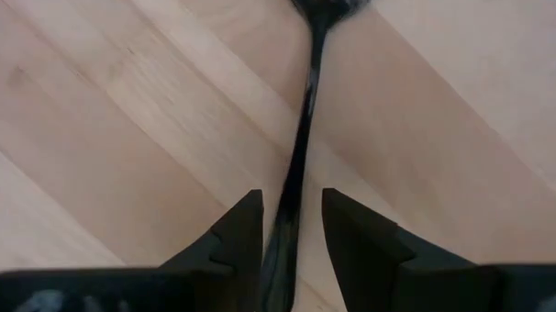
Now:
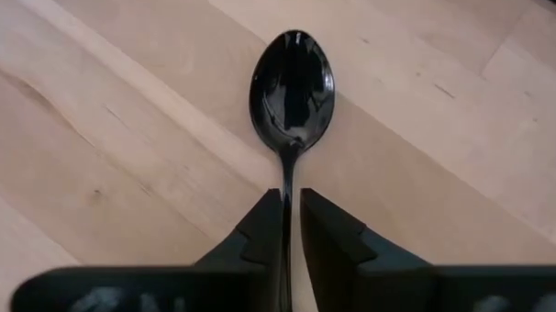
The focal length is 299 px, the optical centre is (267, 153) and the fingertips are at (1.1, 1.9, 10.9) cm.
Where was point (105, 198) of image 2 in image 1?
[29, 79]
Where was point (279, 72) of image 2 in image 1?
out of view
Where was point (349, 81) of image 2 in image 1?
out of view
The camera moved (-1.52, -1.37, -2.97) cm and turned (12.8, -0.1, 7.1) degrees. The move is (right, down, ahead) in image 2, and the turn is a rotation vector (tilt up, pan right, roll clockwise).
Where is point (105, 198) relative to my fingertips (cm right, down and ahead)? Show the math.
Match in image 1: (29, 79)
Lens distortion: small
Without the rotation = (29, 79) rotated by (-12.8, 0.1, -7.1) degrees = (31, 176)
Parallax in x = 31 - 105 = -74 px
Pixels from centre = 31 - 267 = -236 px
Depth = (focal length * move right - pixels from centre * move ahead) / parallax = (299 * (-1.52) - (-236) * (-2.97)) / (-74) = (-454.48 - 700.92) / (-74) = -1155.4 / (-74) = 15.6 cm
Right of the camera = (x - centre x) * depth / focal length = (105 - 267) * 15.6 / 299 = -8.5 cm
Down from the camera = (y - centre y) * depth / focal length = (198 - 153) * 15.6 / 299 = 2.3 cm
From the fingertips = (right, down, depth) - fingertips = (-8.5, 2.3, 15.6) - (1.1, 1.9, 10.9) = (-9.6, 0.4, 4.7) cm
Between the fingers? no
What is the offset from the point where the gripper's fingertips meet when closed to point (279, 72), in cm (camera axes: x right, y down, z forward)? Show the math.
Match in image 1: out of view, so can't triangulate
Depth by eye: about 13.3 cm
Right of the camera = (x - centre x) * depth / focal length = (279 - 267) * 13.3 / 299 = 0.5 cm
Down from the camera = (y - centre y) * depth / focal length = (72 - 153) * 13.3 / 299 = -3.6 cm
From the fingertips = (right, down, depth) - fingertips = (0.5, -3.6, 13.3) - (1.1, 1.9, 10.9) = (-0.6, -5.5, 2.4) cm
Between the fingers? no
